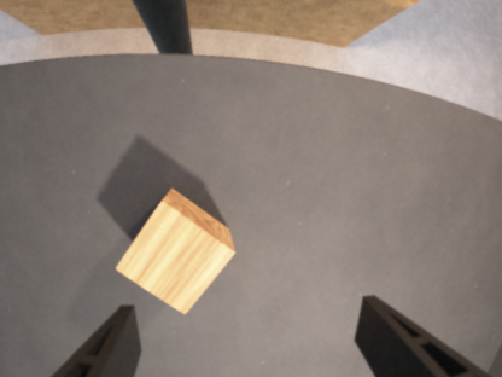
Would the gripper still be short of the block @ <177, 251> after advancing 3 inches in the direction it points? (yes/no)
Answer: Yes.
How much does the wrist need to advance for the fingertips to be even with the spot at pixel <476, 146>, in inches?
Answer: 7.2 inches.
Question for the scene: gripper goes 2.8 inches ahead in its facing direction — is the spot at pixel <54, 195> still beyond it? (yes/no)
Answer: Yes.
